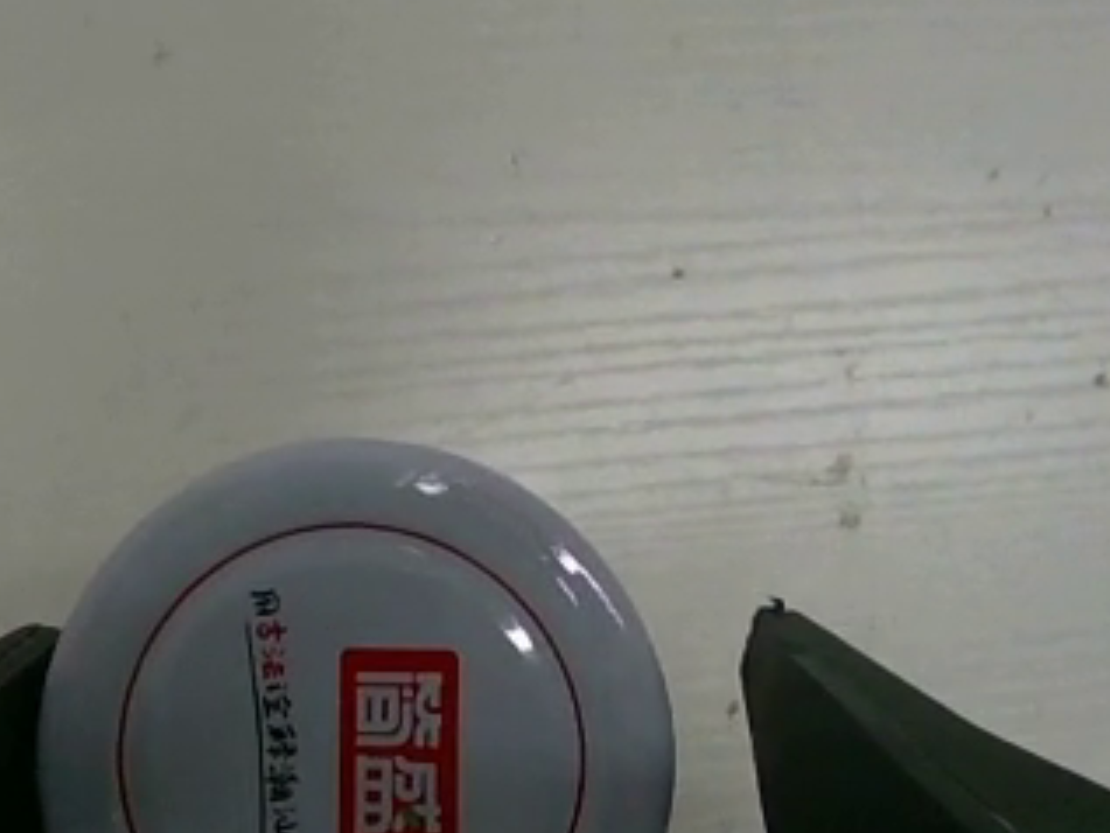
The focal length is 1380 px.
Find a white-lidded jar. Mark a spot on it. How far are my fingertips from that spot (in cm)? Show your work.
Where the fingertips would meet: at (408, 653), depth: about 14.9 cm
White-lidded jar: at (351, 750), depth: about 13.0 cm
Forward = object depth - fingertip depth = 13.0 - 14.9 = -1.9 cm
Right of the fingertips: about -0.5 cm
Down from the fingertips: about 0.7 cm
Distance = sqrt(forward^2 + right^2 + down^2) = sqrt((-1.9)^2 + (-0.5)^2 + 0.7^2) = 2.1 cm
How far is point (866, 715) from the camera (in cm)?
11.0
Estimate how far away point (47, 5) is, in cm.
23.1
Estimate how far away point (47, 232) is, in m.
0.230
